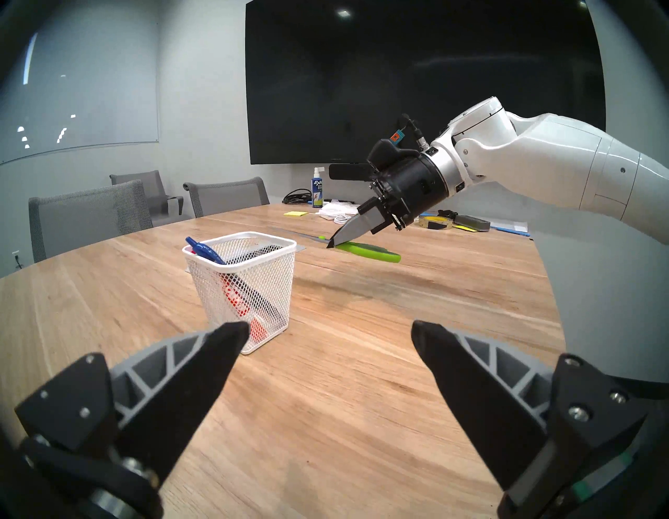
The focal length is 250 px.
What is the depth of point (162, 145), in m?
2.142
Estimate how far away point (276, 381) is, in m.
0.236
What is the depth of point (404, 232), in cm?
77.7
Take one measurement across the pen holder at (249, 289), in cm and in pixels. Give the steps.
Physical size ~ 13.6 cm
Edge pixels: (234, 233), (272, 338)
Apparent size = sqrt((272 - 234)**2 + (338 - 233)**2) = 112 px
